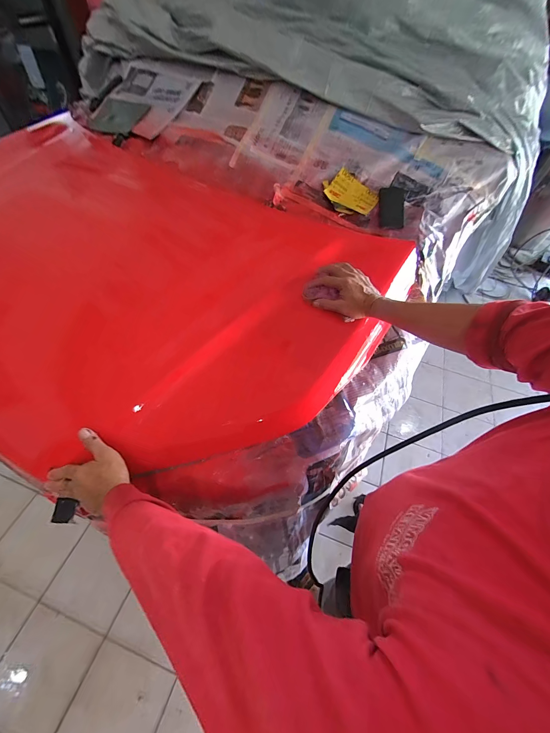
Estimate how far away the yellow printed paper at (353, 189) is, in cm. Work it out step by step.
Endpoints: (324, 181), (368, 215)
Real span ≈ 15.9 cm
Apparent span = sqrt((368 - 324)^2 + (215 - 181)^2) = 56 px
Focal length ≈ 280 px
Distance from the camera = focal length * real span / apparent span = 280 * 15.9 / 56 = 79.5 cm
